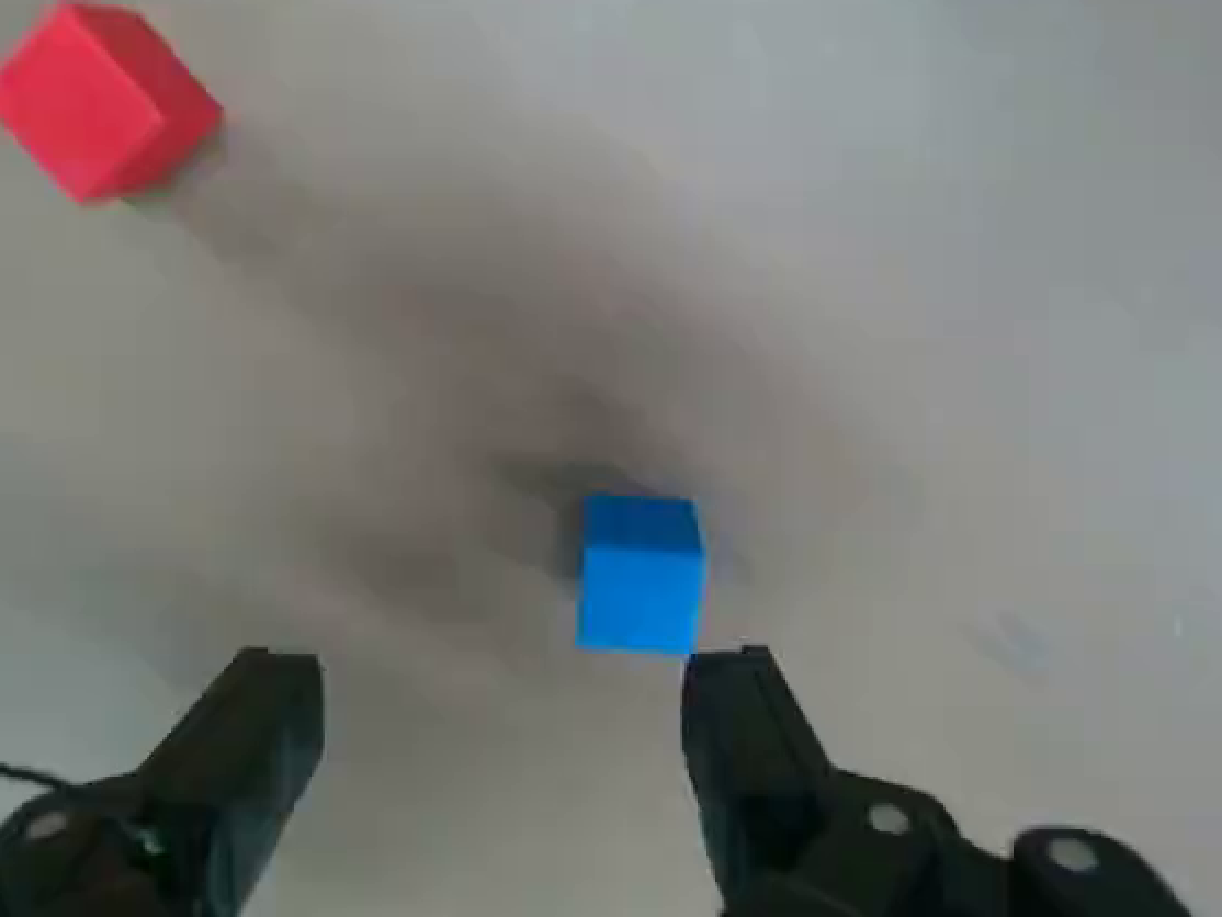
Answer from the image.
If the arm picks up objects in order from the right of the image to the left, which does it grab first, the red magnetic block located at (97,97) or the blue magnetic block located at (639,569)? the blue magnetic block
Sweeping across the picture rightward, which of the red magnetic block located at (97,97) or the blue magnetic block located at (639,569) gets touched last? the blue magnetic block
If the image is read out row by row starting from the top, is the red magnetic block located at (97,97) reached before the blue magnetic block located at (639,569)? yes
